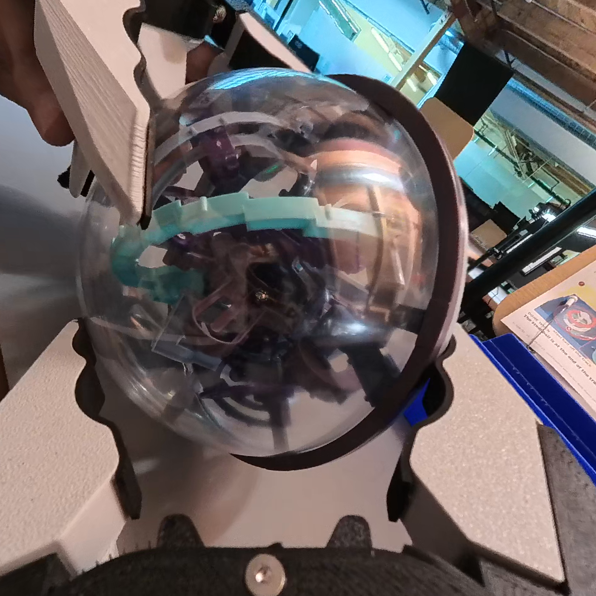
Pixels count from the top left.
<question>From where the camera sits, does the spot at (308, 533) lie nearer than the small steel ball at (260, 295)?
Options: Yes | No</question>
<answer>No</answer>
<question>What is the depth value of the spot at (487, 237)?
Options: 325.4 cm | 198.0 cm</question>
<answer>325.4 cm</answer>
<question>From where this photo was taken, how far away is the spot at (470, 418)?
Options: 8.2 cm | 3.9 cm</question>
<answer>8.2 cm</answer>
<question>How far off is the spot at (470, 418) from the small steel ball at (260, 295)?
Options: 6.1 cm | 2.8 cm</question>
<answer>6.1 cm</answer>
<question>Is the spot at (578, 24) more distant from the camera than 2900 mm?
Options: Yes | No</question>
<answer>Yes</answer>
